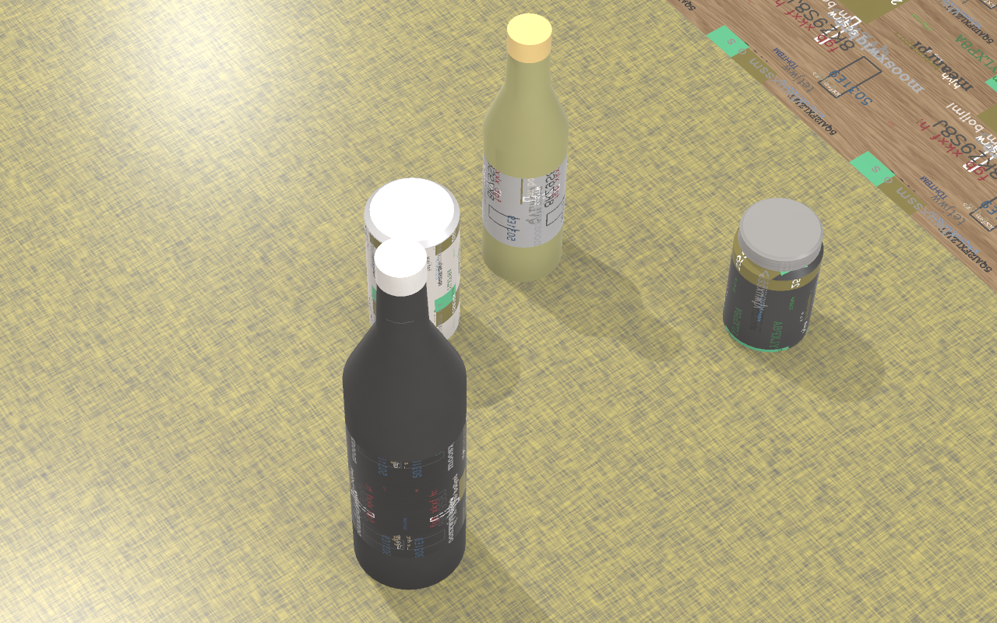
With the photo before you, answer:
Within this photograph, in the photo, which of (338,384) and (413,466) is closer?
(413,466)

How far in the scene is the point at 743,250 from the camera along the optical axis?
153.5cm

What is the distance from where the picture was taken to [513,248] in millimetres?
1611

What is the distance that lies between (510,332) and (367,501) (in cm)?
24.7

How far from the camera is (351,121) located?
1738 millimetres

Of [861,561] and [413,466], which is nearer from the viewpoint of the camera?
[413,466]

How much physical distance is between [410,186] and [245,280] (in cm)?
17.5

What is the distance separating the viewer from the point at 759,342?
1587 mm

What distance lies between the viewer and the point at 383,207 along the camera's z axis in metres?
1.522

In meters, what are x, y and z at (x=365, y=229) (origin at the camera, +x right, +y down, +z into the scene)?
(-0.091, -0.057, 1.524)

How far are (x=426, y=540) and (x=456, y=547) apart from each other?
1.55 inches

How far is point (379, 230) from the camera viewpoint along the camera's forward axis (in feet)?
4.951

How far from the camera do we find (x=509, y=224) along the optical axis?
1.591 metres

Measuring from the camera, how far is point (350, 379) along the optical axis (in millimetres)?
1338

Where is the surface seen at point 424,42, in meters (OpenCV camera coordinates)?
(-0.060, -0.218, 1.793)

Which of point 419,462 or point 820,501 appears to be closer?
point 419,462

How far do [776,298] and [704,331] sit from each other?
0.083 meters
